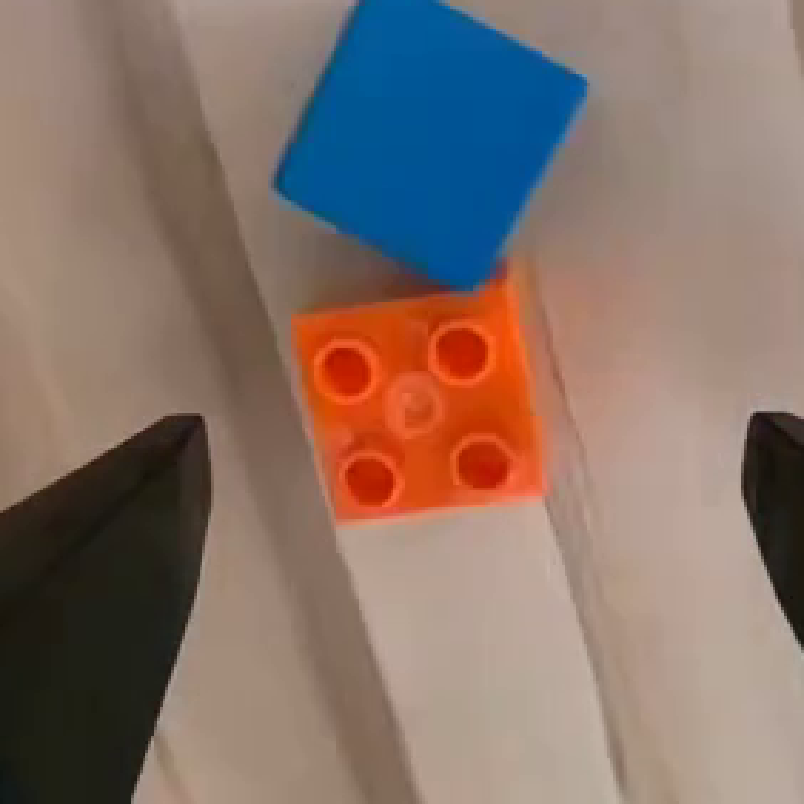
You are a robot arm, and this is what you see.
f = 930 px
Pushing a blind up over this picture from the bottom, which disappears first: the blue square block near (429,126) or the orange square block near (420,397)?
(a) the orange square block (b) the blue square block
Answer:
a
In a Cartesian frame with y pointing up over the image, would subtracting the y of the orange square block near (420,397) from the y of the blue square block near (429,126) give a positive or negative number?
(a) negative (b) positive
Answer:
b
